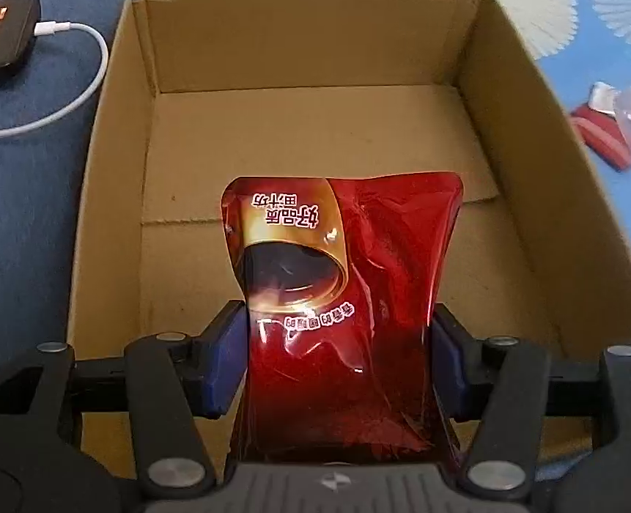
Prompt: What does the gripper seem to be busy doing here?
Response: Moving a red pouch into or out of a box

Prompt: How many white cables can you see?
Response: There is one white cable.

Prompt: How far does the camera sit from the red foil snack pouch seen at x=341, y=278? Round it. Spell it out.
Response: fifteen centimetres

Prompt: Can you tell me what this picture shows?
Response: A dark gripper holds a shiny red pouch with Chinese writing over an otherwise empty cardboard box, with blue fabric and a white cable nearby.

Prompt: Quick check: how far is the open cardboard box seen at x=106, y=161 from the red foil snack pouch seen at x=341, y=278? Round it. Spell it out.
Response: twenty centimetres

